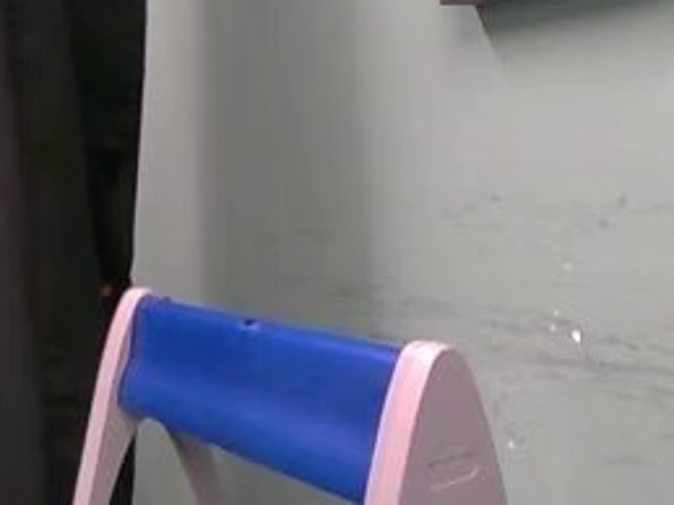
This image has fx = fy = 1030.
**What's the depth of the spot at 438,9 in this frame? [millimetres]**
About 963 mm from the camera.

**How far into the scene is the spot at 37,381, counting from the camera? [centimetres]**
Estimated at 98.1 cm.

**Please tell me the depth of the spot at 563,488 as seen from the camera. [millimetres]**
Estimated at 878 mm.

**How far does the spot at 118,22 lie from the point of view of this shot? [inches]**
Roughly 49.0 in from the viewpoint.

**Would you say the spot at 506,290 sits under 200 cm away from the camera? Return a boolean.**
true

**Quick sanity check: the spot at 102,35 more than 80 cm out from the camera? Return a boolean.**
true

